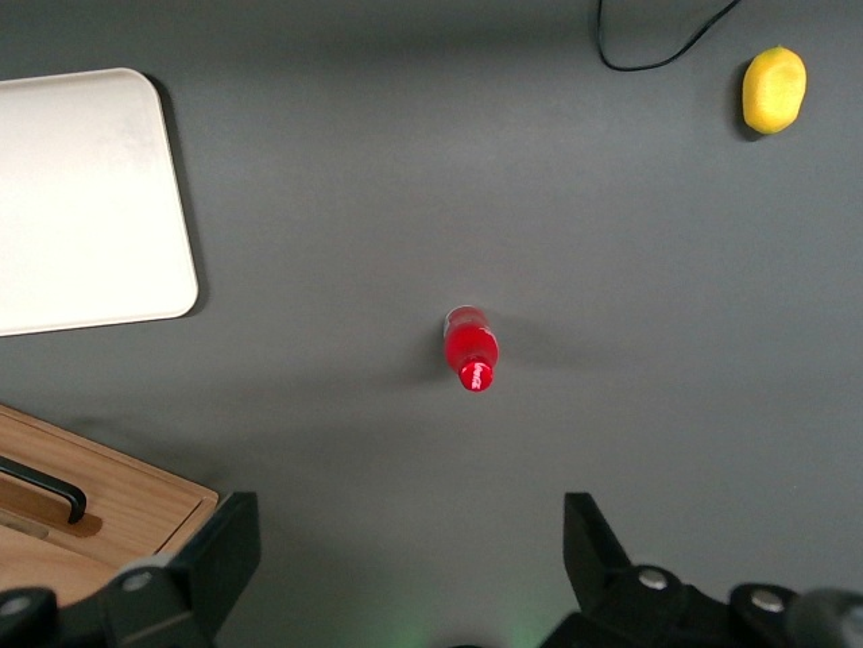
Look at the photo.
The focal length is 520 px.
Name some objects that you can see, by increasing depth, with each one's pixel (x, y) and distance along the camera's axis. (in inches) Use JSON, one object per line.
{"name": "red bottle", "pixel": [471, 346], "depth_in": 19.9}
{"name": "yellow lemon", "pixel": [774, 84], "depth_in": 21.4}
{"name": "wooden drawer box", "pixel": [135, 509], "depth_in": 22.6}
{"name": "white tray", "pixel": [93, 231], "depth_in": 23.1}

